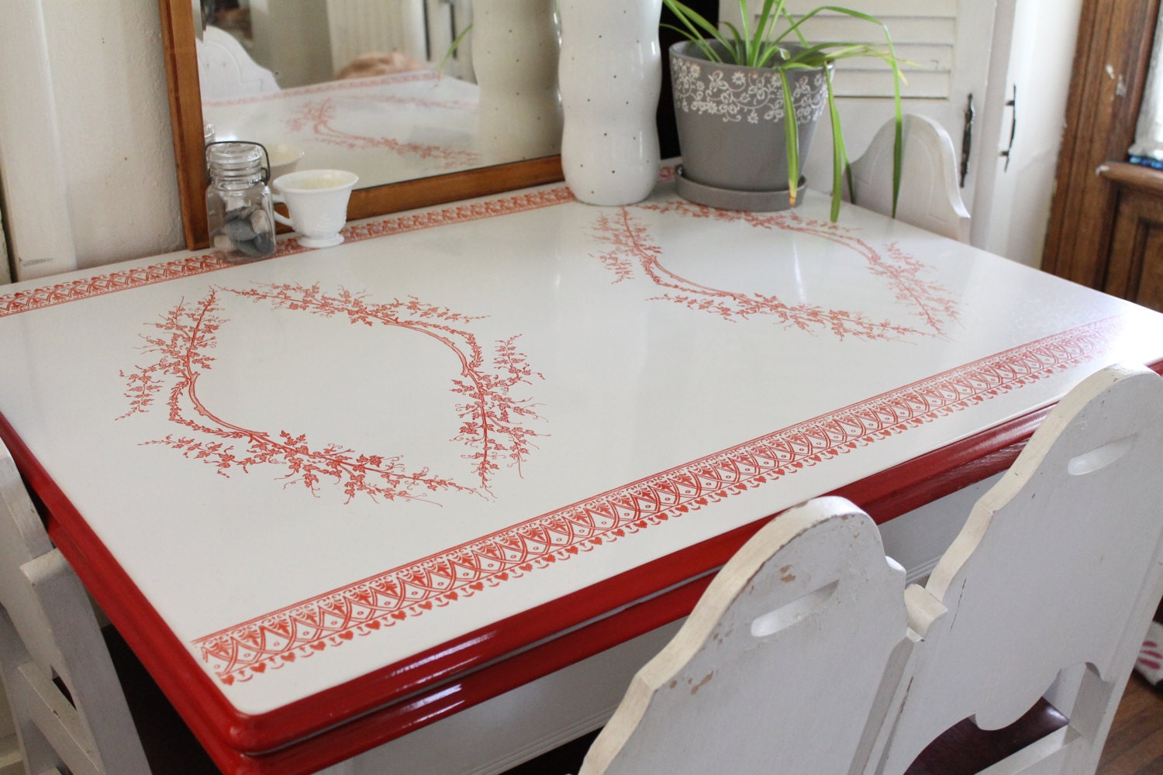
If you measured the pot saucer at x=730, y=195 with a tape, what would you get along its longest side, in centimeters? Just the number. 13
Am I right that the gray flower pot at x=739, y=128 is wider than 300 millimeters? no
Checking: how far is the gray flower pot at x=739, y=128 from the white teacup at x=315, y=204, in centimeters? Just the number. 42
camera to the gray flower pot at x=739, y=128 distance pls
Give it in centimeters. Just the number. 158
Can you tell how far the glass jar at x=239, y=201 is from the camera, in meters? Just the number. 1.45
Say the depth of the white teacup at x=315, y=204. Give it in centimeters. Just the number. 148
